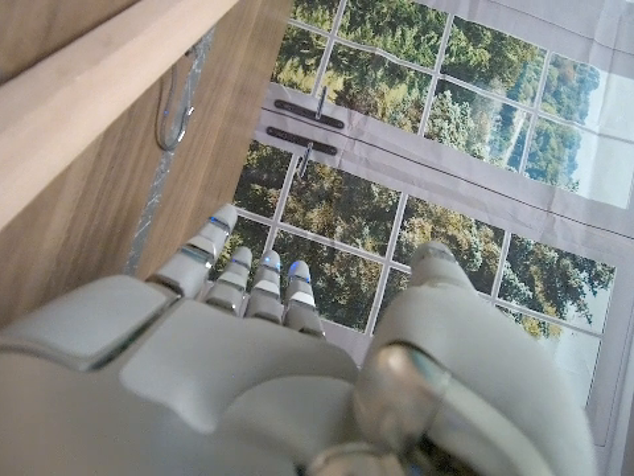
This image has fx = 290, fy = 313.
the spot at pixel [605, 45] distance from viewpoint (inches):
23.5
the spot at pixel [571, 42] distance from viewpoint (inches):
23.2
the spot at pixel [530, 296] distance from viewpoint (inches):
20.3
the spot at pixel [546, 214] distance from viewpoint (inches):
21.2
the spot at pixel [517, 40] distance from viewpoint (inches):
22.6
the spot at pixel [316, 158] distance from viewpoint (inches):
19.2
